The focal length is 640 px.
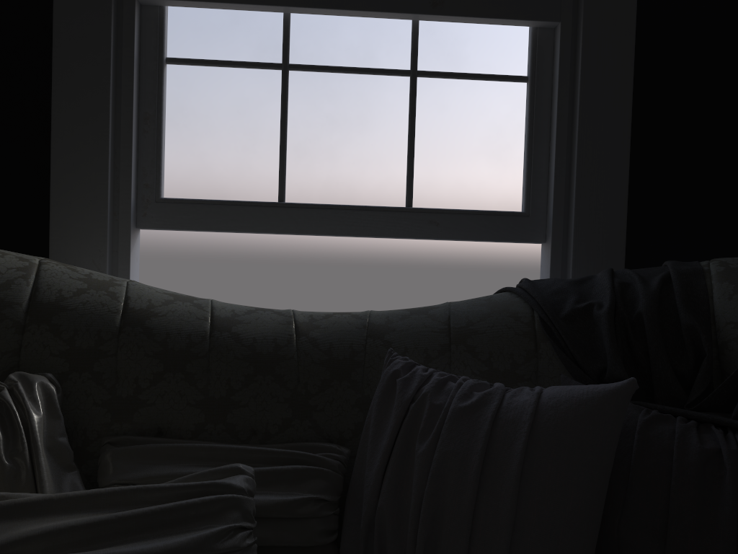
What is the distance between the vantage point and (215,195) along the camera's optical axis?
2.12 m

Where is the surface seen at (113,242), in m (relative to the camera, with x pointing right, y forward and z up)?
(-0.82, 2.05, 0.15)

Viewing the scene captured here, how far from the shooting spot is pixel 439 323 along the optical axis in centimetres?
161

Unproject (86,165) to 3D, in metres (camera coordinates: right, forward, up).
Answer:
(-0.88, 1.99, 0.39)

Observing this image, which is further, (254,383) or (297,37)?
(297,37)

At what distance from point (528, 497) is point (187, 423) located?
76 cm

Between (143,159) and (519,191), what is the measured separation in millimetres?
1255

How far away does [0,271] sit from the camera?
1.48m

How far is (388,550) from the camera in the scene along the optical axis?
47.2 inches

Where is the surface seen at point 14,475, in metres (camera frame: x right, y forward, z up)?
(-0.67, 1.20, -0.35)

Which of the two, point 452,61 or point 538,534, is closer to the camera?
point 538,534

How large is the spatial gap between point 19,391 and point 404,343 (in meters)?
0.84

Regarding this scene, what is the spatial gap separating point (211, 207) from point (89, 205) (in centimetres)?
37

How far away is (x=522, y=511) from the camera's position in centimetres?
112

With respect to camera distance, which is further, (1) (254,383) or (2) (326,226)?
(2) (326,226)

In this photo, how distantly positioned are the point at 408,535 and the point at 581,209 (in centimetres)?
131

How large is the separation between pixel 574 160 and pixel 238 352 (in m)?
1.27

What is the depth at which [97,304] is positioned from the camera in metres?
1.52

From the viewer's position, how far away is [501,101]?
2167mm

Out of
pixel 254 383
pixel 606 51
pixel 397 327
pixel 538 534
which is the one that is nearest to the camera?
pixel 538 534

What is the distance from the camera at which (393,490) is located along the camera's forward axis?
1241 mm

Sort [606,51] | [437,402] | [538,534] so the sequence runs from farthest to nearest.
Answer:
[606,51] > [437,402] > [538,534]

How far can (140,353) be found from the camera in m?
1.48
